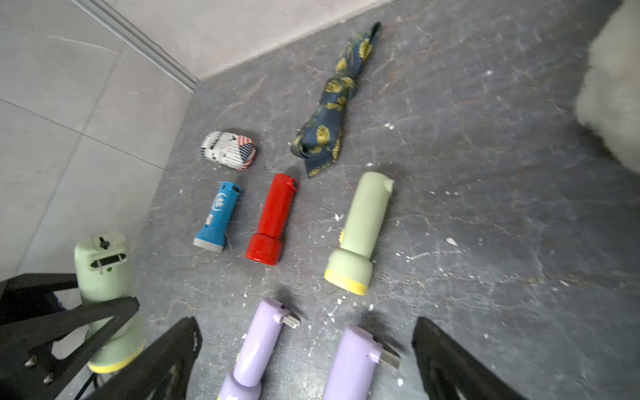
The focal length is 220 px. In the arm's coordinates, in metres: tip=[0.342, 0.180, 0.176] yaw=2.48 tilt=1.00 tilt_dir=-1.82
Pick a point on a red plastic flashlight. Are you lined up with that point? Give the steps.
Red plastic flashlight: pixel (265, 245)
Going straight down, the gripper lands at: (396, 316)
Offset right in the picture: about -0.147 m
Offset up in the picture: about 0.076 m
Picture right, in the arm's axes = (cos(yaw), sin(yaw)) = (cos(2.48), sin(2.48)) = (-0.789, 0.614)
Picture up, in the arm's axes = (-sin(yaw), cos(yaw)) = (-0.614, -0.789)
Move = offset right * picture right + offset up * picture up = -0.147 * (-0.789, 0.614) + 0.076 * (-0.614, -0.789) = (0.069, -0.150) m
Target = tip + move = (0.342, 0.180) + (0.069, -0.150) = (0.411, 0.030) m
Length of the move = sqrt(0.069^2 + (-0.150)^2) = 0.165 m
Lined up (within 0.02 m)? 0.165 >= 0.02, so no
